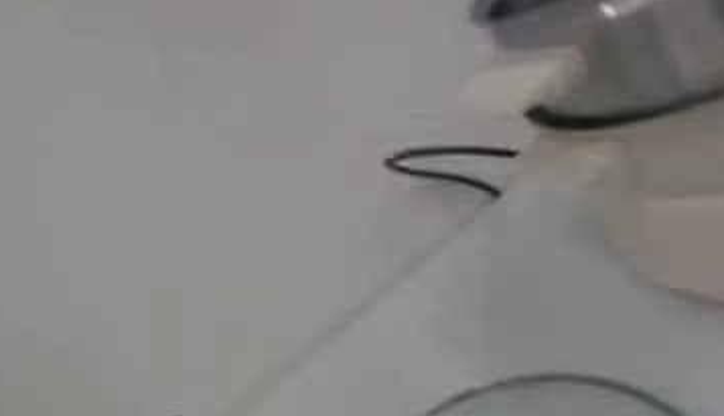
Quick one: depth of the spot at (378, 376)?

Around 581 millimeters.

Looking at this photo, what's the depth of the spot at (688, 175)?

Around 382 millimeters.

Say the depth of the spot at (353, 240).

Around 692 millimeters.

